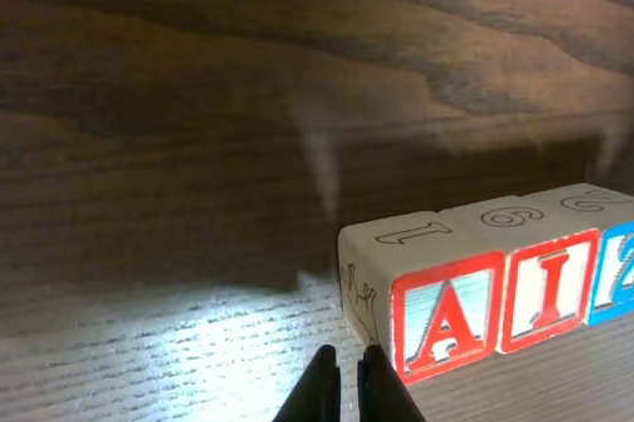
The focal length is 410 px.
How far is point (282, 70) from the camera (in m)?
0.088
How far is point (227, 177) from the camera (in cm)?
9.2
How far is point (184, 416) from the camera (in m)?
0.108
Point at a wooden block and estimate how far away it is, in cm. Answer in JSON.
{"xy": [547, 242], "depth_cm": 9.6}
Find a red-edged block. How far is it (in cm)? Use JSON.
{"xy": [447, 295], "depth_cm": 8.9}
